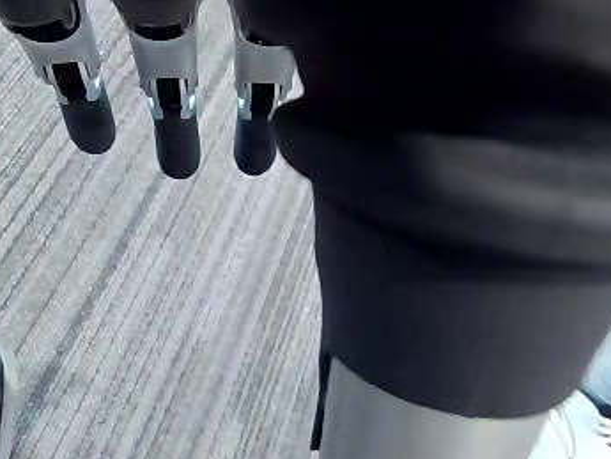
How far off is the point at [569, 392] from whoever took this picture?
Maybe 0.078 meters.
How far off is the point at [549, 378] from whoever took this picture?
Maybe 0.069 meters.
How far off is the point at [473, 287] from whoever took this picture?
Maybe 0.061 meters.
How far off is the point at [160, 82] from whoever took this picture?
Maybe 0.157 meters.
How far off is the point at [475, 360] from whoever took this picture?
Maybe 0.065 meters.
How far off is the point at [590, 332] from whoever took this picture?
Maybe 0.067 meters.
